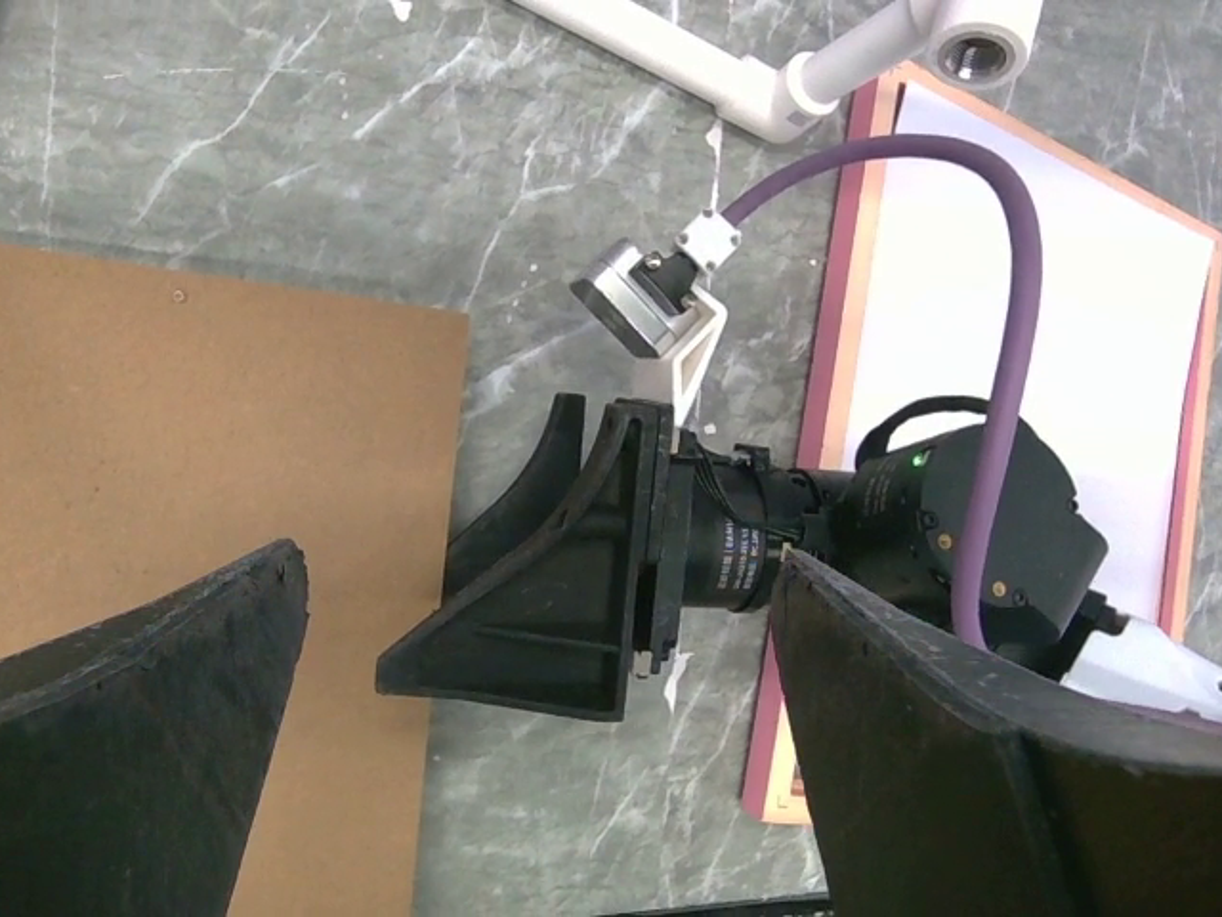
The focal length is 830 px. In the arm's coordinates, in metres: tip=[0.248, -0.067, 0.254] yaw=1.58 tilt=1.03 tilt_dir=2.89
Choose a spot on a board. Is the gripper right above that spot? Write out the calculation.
Board: pixel (52, 421)
Where the gripper would land: (341, 542)
Offset right in the picture ≈ -0.116 m
Offset up in the picture ≈ 0.047 m
Picture right, in the arm's axes = (cos(yaw), sin(yaw)) = (cos(1.58), sin(1.58)) = (-0.009, 1.000)
Picture up, in the arm's axes = (-sin(yaw), cos(yaw)) = (-1.000, -0.009)
Move = offset right × picture right + offset up × picture up = -0.116 × (-0.009, 1.000) + 0.047 × (-1.000, -0.009) = (-0.046, -0.116) m
Goal = tip + move = (0.248, -0.067) + (-0.046, -0.116) = (0.202, -0.183) m
Length of the move = √((-0.046)² + (-0.116)²) = 0.125 m
Lined up (within 0.02 m)? 0.125 ≥ 0.02, so no
